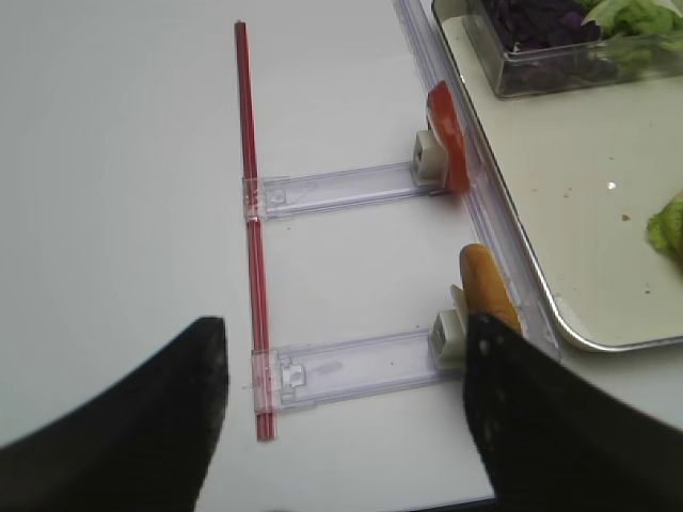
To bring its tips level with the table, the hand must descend 0.21 m.
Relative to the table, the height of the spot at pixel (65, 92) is 0.00 m.
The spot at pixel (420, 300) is 0.00 m above the table.
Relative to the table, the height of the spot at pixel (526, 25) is 0.03 m.
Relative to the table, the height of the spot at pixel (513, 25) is 0.03 m.
